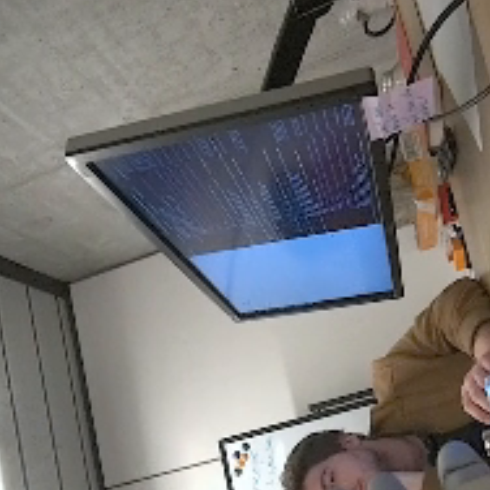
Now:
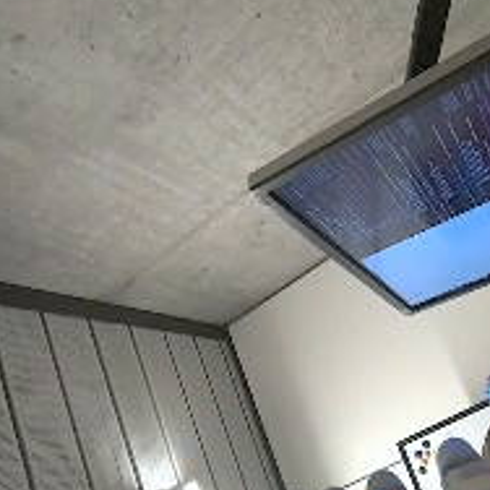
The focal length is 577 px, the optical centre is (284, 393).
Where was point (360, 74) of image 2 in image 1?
[240, 70]
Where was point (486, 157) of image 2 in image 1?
[313, 193]
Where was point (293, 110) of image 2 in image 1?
[165, 83]
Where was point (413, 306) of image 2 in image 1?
[241, 314]
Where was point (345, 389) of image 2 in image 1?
[180, 377]
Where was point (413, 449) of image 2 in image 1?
[232, 449]
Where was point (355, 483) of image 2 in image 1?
[173, 472]
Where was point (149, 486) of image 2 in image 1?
out of view
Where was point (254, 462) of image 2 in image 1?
[71, 433]
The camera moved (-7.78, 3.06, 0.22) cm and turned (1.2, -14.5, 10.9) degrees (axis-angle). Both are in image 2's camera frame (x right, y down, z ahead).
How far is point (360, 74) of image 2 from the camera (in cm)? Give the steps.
In image 1: (240, 70)
Lens distortion: small, but non-square pixels can throw off triangulation
Estimated depth ~ 157.7 cm
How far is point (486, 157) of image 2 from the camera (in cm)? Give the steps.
In image 1: (313, 193)
Lens distortion: small, but non-square pixels can throw off triangulation
Estimated depth ~ 76.7 cm
